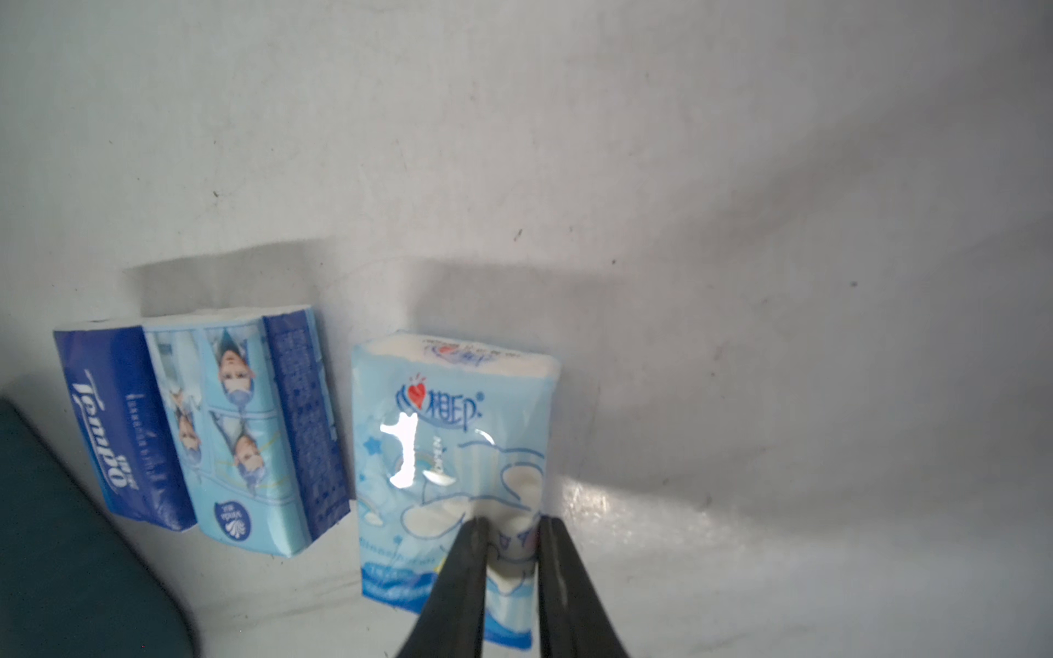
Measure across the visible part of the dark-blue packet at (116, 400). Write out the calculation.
True span ≈ 7.2 cm
Edge pixels: (94, 322), (151, 523)
Apparent span = sqrt((151 - 94)^2 + (523 - 322)^2) = 209 px
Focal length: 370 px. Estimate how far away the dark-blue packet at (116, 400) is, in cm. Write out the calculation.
Distance = focal length * true span / apparent span = 370 * 7.2 / 209 = 12.7 cm
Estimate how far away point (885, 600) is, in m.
0.09
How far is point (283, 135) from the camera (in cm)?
11.8
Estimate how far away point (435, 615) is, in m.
0.06
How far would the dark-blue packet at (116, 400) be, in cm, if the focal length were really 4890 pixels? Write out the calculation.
Distance = focal length * true span / apparent span = 4890 * 7.2 / 209 = 168.5 cm
